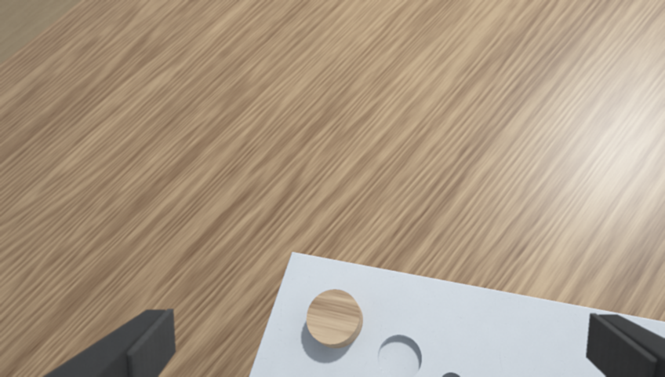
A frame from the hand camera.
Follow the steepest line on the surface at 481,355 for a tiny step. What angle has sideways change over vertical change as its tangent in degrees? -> 90°
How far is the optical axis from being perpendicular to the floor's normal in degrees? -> 55°
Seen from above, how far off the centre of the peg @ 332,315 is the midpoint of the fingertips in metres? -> 0.04 metres
